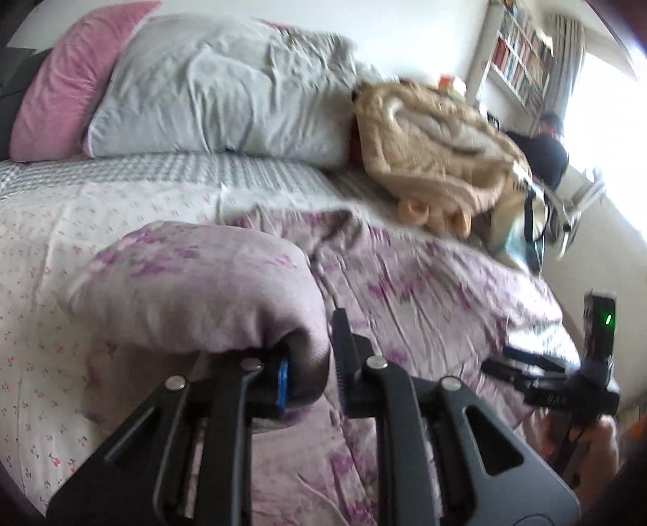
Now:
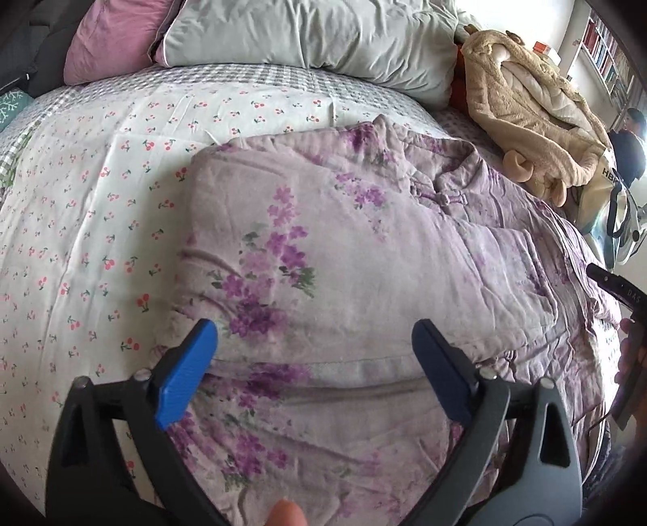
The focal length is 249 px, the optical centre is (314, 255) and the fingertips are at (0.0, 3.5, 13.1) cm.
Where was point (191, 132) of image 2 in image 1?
[108, 238]
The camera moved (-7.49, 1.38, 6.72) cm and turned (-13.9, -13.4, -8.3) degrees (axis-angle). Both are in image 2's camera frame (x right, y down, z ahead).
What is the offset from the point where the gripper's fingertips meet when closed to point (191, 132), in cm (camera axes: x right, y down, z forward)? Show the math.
Match in image 1: (108, 238)
Lens distortion: too large to triangulate
Depth ≈ 25.3 cm
Right of the camera ≈ -15.0 cm
Down from the camera ≈ -15.2 cm
From the fingertips = (right, down, depth) - fingertips = (-15.0, -15.2, 25.3) - (0.0, 3.5, 13.1) = (-15.0, -18.7, 12.2) cm
Would the fingertips close on that exact spot? no
